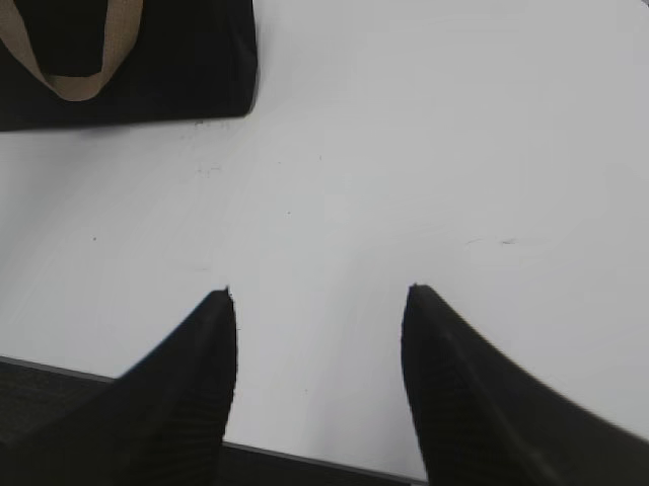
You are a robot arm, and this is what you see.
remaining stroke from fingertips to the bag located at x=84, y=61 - 32 cm
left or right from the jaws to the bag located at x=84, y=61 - left
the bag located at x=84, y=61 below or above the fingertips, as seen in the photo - above
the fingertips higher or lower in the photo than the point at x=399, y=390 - higher
